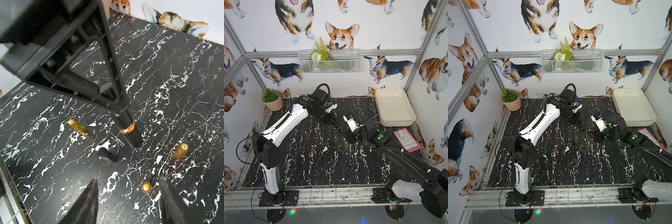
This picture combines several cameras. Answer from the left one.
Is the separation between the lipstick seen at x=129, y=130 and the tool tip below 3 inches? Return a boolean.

true

